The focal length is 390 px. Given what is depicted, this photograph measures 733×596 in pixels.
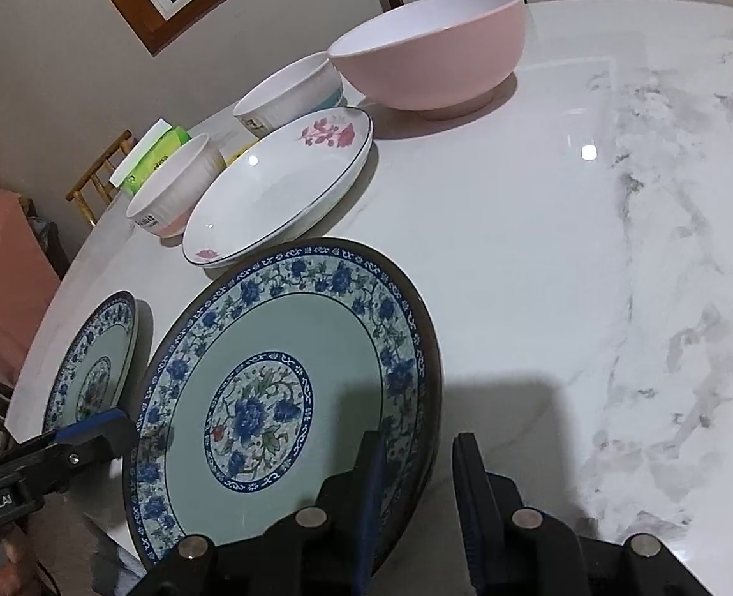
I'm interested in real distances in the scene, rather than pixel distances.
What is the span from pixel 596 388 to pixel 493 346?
1.79 inches

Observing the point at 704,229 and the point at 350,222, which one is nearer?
the point at 704,229

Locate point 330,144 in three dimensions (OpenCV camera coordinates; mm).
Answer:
(-33, -129, 311)

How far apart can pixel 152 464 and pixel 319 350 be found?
0.407 feet

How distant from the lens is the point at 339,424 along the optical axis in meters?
0.155

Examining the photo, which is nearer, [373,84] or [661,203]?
[661,203]

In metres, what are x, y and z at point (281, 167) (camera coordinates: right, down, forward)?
(-0.078, -0.116, 0.331)

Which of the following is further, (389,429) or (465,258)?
(465,258)

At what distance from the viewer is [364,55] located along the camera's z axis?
21.0cm

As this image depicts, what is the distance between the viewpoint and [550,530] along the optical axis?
0.205 ft

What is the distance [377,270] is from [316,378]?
2.19 inches

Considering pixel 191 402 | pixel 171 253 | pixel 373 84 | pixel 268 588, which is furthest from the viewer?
pixel 171 253

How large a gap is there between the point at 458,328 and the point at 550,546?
11.1 centimetres

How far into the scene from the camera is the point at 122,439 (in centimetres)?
15.9

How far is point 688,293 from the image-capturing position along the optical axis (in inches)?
4.76

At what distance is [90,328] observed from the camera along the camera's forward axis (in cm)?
34.5

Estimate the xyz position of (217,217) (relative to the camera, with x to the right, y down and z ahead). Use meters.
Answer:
(-0.128, -0.071, 0.316)

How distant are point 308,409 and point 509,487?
106 millimetres

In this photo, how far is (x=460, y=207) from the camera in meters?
0.208

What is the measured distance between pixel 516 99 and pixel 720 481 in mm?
278

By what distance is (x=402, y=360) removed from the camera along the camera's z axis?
0.149m

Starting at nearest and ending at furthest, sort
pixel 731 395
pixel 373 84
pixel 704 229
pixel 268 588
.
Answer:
pixel 268 588 < pixel 731 395 < pixel 704 229 < pixel 373 84

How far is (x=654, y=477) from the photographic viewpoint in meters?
0.093
